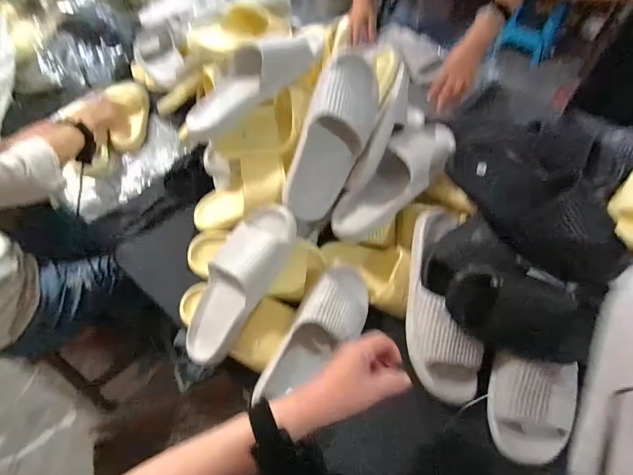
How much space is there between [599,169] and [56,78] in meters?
1.255

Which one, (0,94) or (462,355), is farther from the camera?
(0,94)

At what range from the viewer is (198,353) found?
519 mm

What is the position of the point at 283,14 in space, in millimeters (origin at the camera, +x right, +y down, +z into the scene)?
(-76, -508, 787)

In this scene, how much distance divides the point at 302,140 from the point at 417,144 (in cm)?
20.6

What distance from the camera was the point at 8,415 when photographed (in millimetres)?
1278

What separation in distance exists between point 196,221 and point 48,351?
62.9 centimetres

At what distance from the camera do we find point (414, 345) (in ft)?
1.688

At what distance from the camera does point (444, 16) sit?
3.094ft

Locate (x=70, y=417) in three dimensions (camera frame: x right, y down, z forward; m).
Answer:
(-0.912, 0.666, 1.280)

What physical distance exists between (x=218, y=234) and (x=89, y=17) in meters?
0.809

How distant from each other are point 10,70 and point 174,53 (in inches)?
15.16

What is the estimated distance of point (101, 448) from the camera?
33.47 inches

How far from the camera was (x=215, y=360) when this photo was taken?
50.8 cm

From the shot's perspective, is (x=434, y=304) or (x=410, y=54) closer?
(x=434, y=304)

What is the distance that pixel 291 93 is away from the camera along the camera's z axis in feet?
1.823

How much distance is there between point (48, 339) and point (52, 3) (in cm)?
95.1

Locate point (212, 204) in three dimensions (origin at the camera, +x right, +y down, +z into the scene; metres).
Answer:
(-0.193, -0.061, 0.638)

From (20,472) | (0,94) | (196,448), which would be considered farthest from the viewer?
(20,472)

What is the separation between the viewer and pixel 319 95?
0.539 m

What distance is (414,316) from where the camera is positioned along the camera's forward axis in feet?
1.705

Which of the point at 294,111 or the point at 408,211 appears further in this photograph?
the point at 408,211

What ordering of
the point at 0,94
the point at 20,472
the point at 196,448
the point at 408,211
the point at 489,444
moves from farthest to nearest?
the point at 20,472
the point at 0,94
the point at 408,211
the point at 489,444
the point at 196,448
